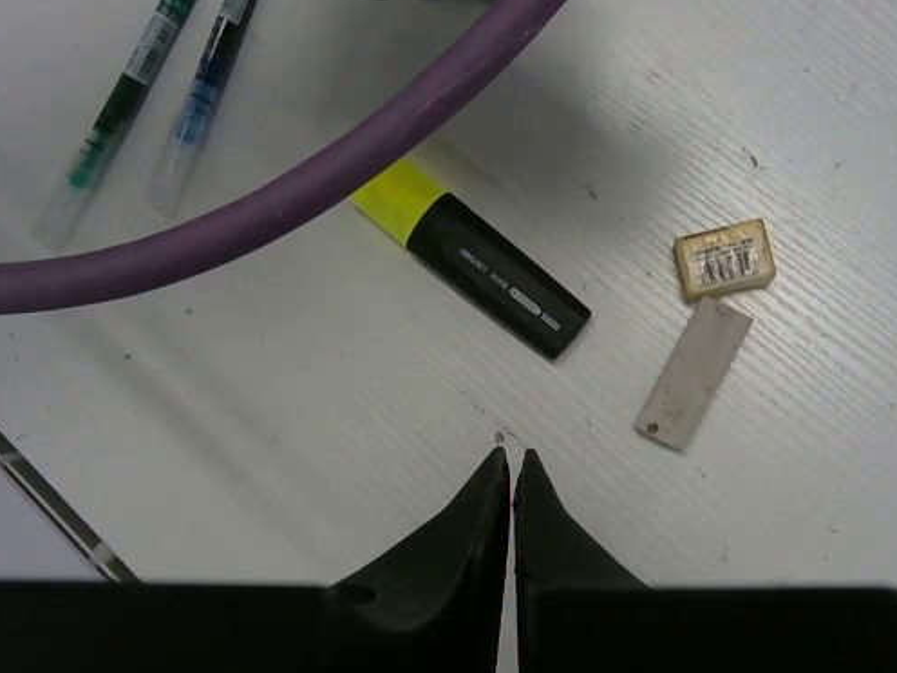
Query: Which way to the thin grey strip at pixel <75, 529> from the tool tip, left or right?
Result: left
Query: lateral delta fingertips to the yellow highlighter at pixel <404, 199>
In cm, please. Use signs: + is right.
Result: -4.8
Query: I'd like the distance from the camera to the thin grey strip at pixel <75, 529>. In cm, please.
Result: 30.7
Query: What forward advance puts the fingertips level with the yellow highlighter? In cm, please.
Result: 14.5
